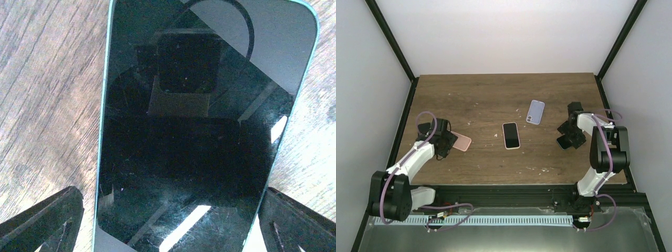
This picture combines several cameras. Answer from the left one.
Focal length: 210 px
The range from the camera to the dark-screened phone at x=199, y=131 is 8.2cm.
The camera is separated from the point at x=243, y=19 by 7.0cm.
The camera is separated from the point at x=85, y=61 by 8.2cm.
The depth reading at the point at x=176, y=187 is 9.0cm.
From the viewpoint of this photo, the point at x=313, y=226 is 6.0cm away.
